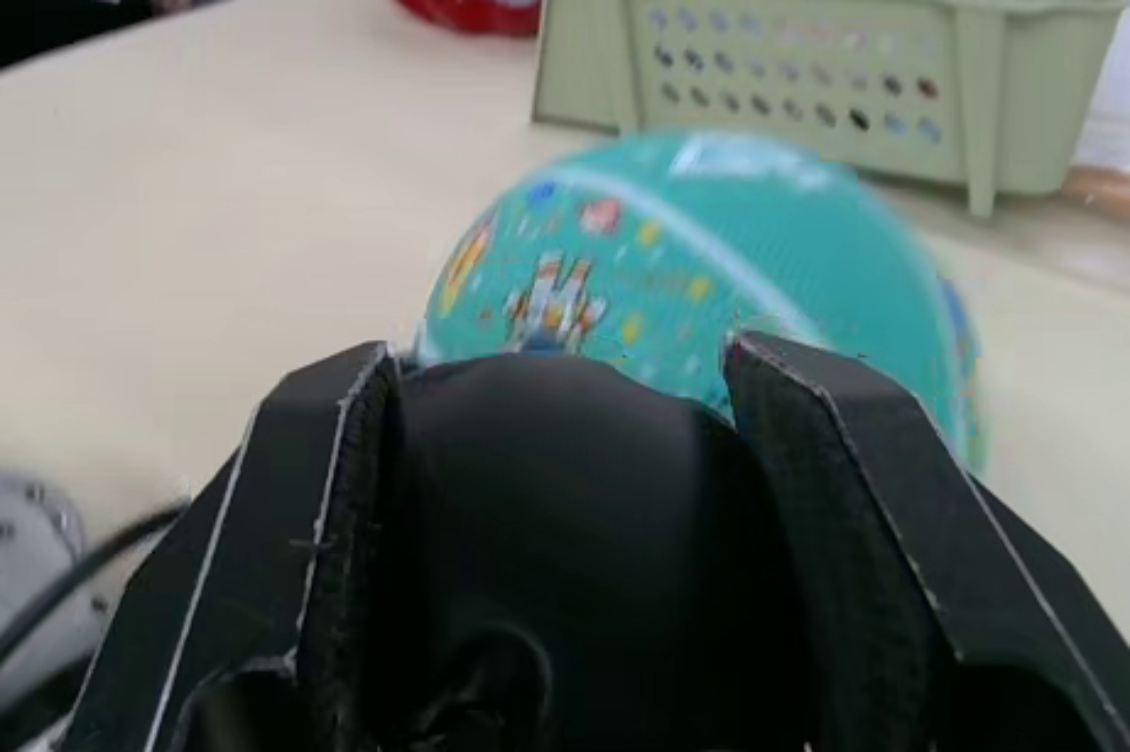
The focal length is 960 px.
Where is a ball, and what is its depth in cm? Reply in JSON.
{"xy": [653, 246], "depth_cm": 24.5}
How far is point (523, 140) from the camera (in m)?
0.625
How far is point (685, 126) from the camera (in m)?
0.578
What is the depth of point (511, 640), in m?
0.070
